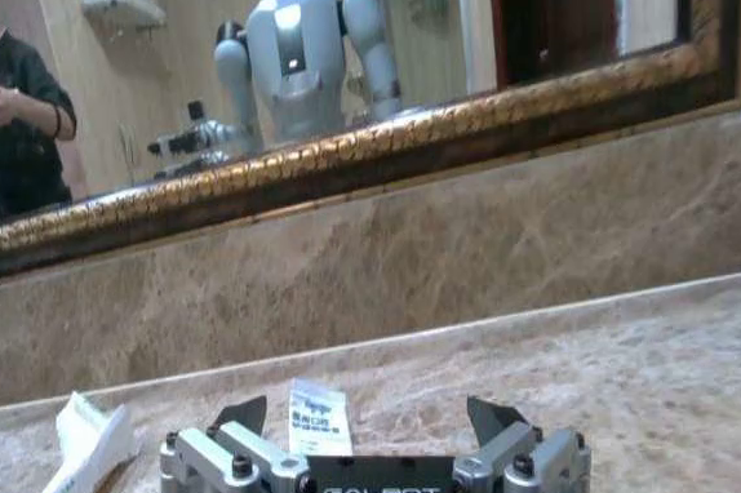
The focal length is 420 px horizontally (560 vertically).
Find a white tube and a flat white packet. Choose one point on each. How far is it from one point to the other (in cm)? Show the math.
White tube: at (62, 479), depth ≈ 31.9 cm
Flat white packet: at (319, 420), depth ≈ 34.7 cm
Offset in the image plane ≈ 19.6 cm
Depth offset = 34.7 - 31.9 = 2.8 cm
Straight-line distance = √(offset in the image plane² + depth offset²) = √(19.6² + 2.8²) = 19.8 cm
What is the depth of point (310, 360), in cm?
47.1
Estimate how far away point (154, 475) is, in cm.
36.1
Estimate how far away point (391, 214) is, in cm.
44.6
